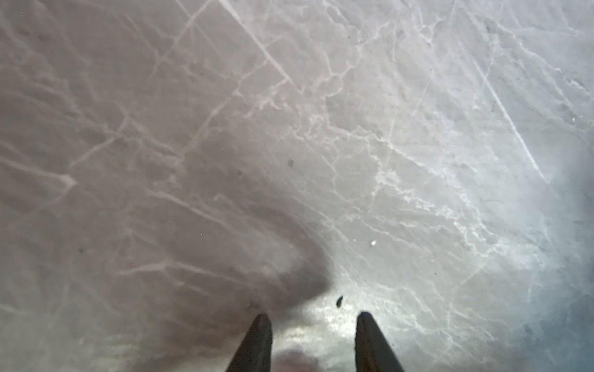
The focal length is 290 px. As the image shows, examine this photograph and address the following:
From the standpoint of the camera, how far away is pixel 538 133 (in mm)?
126

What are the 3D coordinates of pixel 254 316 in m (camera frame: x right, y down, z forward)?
(-0.014, 0.042, 0.107)

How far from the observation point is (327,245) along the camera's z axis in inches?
4.30

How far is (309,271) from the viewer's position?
0.358 ft

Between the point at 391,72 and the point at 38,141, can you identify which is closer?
the point at 38,141

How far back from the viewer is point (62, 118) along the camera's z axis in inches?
3.36

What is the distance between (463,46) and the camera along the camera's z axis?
0.364 feet

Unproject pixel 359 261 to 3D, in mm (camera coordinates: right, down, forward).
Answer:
(24, 27, 113)

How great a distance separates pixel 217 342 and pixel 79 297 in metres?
0.04

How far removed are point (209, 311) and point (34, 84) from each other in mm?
79

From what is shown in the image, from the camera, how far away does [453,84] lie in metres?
0.11

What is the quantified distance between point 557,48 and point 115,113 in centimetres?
17.9

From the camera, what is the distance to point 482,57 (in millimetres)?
114

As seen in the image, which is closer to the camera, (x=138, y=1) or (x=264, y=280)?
(x=138, y=1)

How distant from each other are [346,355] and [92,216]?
99 millimetres

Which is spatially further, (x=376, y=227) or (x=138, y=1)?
(x=376, y=227)

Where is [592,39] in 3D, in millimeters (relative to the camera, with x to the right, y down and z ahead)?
(141, -65, 126)

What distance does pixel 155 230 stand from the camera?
0.313 feet

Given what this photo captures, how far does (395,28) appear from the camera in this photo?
0.10 m

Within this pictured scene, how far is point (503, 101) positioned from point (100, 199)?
154mm

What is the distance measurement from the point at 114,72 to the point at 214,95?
0.03 m
